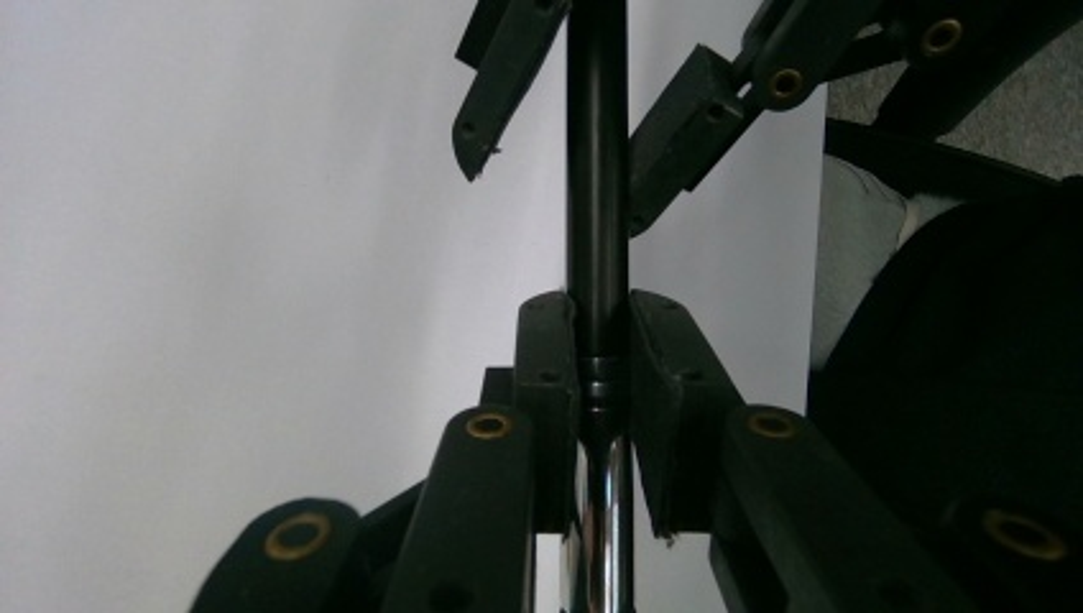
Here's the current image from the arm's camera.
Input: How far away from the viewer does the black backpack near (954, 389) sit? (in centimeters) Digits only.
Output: 27.6
